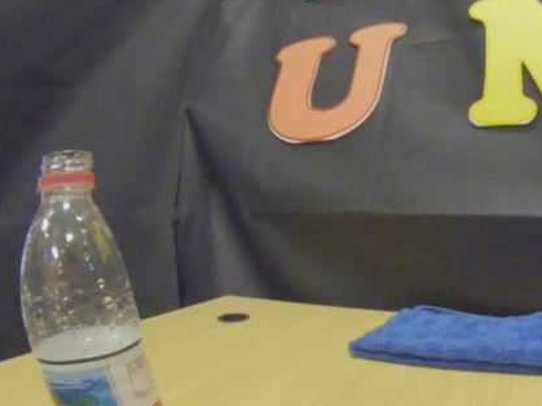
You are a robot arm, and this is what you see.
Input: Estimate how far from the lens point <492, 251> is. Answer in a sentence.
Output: I'd estimate 23.1 inches.
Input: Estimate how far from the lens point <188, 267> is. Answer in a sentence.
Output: I'd estimate 40.7 inches.
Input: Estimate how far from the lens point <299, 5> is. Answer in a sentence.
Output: I'd estimate 40.0 inches.
